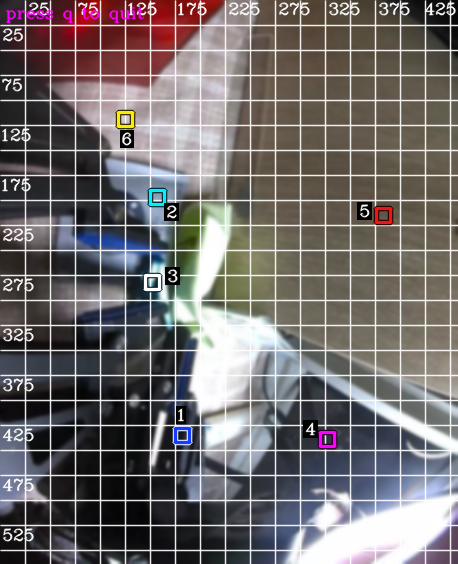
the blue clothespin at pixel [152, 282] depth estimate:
132 millimeters
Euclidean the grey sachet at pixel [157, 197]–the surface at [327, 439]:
371 millimeters
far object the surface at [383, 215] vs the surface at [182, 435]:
the surface at [182, 435]
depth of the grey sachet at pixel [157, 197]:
135 millimeters
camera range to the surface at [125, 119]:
104 millimeters
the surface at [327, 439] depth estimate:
231 millimeters
